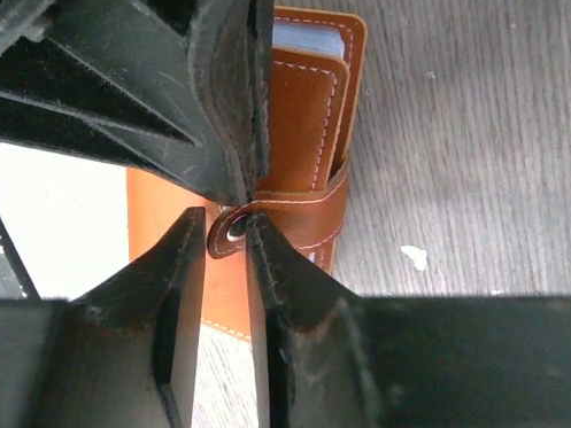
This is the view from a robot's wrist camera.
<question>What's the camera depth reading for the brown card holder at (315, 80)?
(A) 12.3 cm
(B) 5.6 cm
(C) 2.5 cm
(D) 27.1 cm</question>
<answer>A</answer>
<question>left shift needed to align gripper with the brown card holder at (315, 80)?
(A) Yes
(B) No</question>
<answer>B</answer>
